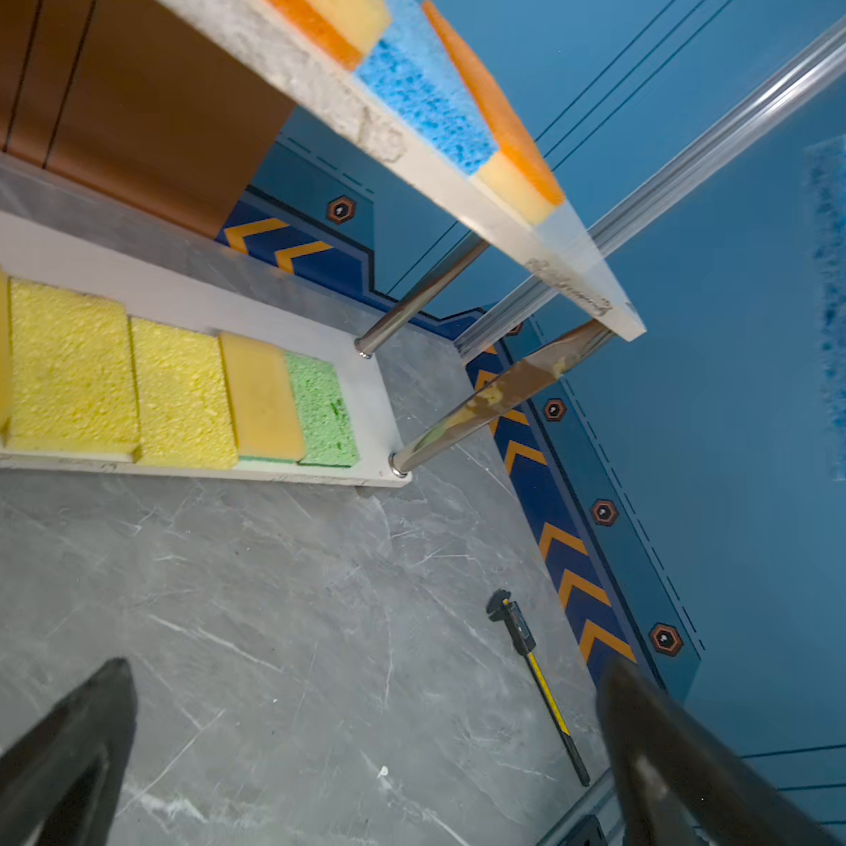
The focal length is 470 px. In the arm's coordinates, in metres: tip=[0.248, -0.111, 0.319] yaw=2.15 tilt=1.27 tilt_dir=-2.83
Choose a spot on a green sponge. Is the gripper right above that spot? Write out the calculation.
Green sponge: at (322, 409)
Going straight down, the gripper lands at: (10, 799)
Offset right in the picture ≈ 0.137 m
Offset up in the picture ≈ 0.295 m
Picture right, in the arm's axes = (cos(yaw), sin(yaw)) = (cos(2.15), sin(2.15)) = (-0.547, 0.837)
Picture up, in the arm's axes = (-sin(yaw), cos(yaw)) = (-0.837, -0.547)
Move = offset right × picture right + offset up × picture up = 0.137 × (-0.547, 0.837) + 0.295 × (-0.837, -0.547) = (-0.322, -0.047) m
New position = tip + move = (0.248, -0.111) + (-0.322, -0.047) = (-0.074, -0.158) m
Length of the move = √((-0.322)² + (-0.047)²) = 0.325 m
Lined up (within 0.02 m)? 0.325 ≥ 0.02, so no
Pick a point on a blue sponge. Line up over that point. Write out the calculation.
Blue sponge: at (407, 68)
Going straight down, the gripper lands at: (10, 799)
Offset right in the picture ≈ -0.020 m, after correcting for the viewing angle (in raw pixels, the point is right of the landing spot)
Offset up in the picture ≈ 0.181 m
Picture right, in the arm's axes = (cos(yaw), sin(yaw)) = (cos(2.15), sin(2.15)) = (-0.547, 0.837)
Picture up, in the arm's axes = (-sin(yaw), cos(yaw)) = (-0.837, -0.547)
Move = offset right × picture right + offset up × picture up = -0.020 × (-0.547, 0.837) + 0.181 × (-0.837, -0.547) = (-0.141, -0.116) m
New position = tip + move = (0.248, -0.111) + (-0.141, -0.116) = (0.107, -0.227) m
Length of the move = √((-0.141)² + (-0.116)²) = 0.183 m
Lined up before moving (within 0.02 m)? 0.183 ≥ 0.02, so no
